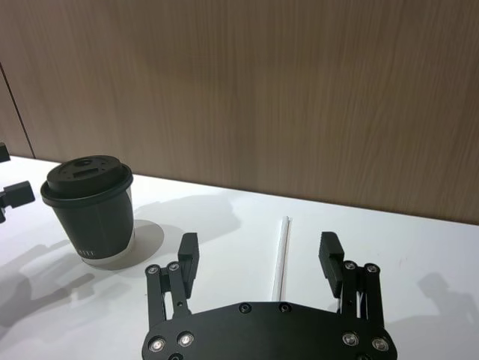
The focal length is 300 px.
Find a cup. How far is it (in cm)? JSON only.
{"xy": [87, 190], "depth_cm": 28.9}
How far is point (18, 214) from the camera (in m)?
0.437
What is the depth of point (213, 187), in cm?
51.0
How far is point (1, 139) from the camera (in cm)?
63.5
